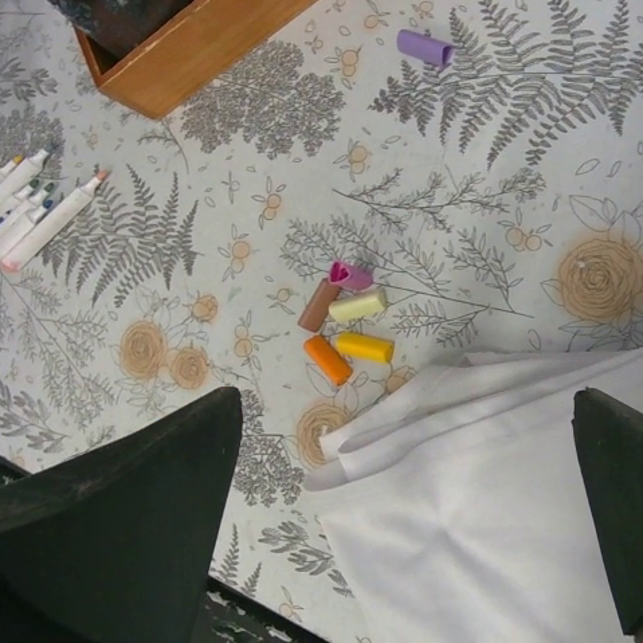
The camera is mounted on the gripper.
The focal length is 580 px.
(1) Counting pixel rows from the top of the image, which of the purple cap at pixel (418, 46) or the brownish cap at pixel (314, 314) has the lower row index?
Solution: the purple cap
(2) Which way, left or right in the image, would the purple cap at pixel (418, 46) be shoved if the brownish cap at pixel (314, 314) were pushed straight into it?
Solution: right
